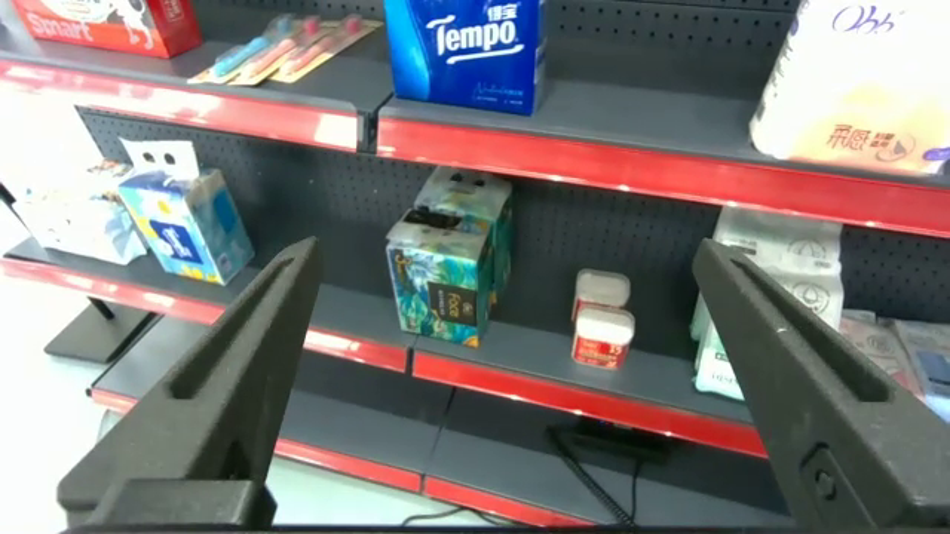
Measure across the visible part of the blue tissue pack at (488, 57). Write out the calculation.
Actual span ≈ 15.7 cm
Endpoints: (391, 57), (544, 57)
Apparent span = 544 − 391 = 153 px
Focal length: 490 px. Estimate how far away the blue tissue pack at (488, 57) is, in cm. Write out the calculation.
Depth = focal length × actual span / apparent span = 490 × 15.7 / 153 = 50.3 cm
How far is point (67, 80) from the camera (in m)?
0.58
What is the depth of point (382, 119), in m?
0.50
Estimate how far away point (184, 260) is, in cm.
81.1
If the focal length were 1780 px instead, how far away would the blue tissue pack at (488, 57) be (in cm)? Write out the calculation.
Depth = focal length × actual span / apparent span = 1780 × 15.7 / 153 = 182.7 cm
